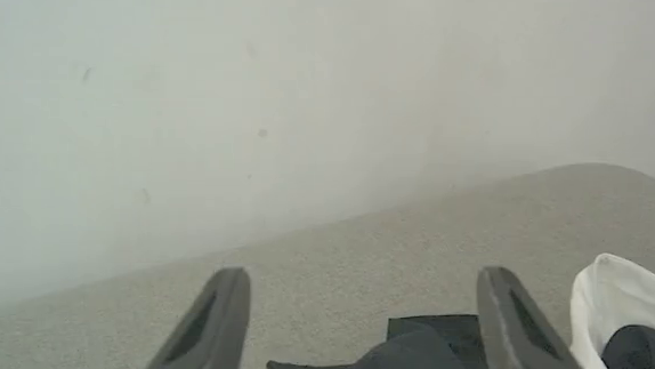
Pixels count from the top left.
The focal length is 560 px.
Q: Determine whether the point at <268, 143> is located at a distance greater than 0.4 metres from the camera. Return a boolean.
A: True
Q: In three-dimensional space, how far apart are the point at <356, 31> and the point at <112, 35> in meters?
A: ~0.226 metres.
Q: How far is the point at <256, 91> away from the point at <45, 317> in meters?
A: ~0.276 metres.
